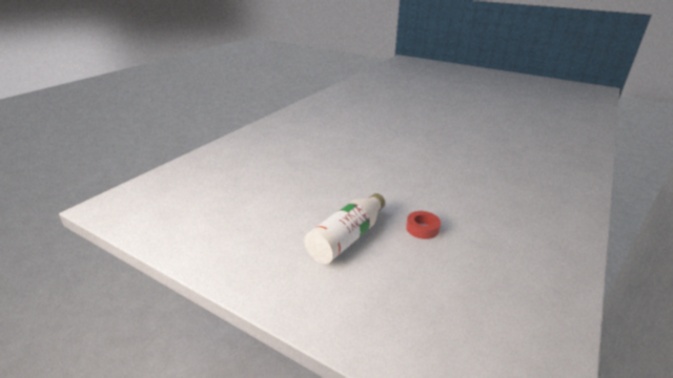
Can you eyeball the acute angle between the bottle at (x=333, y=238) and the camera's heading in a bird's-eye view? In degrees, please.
37 deg
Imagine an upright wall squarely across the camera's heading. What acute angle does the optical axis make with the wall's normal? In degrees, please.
31 deg
